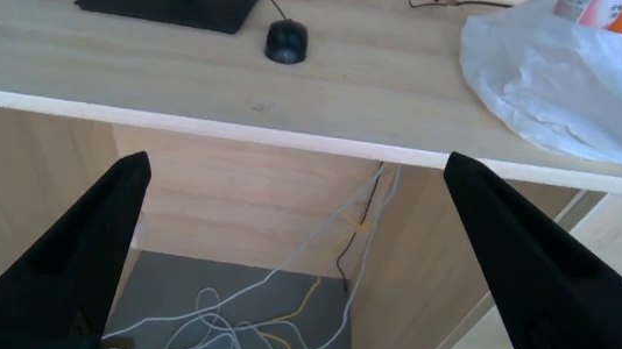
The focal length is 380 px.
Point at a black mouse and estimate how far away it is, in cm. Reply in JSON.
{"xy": [287, 44], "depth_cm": 43.5}
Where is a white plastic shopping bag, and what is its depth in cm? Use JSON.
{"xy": [556, 71], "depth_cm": 35.3}
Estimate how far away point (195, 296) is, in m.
1.173
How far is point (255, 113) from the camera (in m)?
0.360
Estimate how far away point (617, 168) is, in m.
0.354
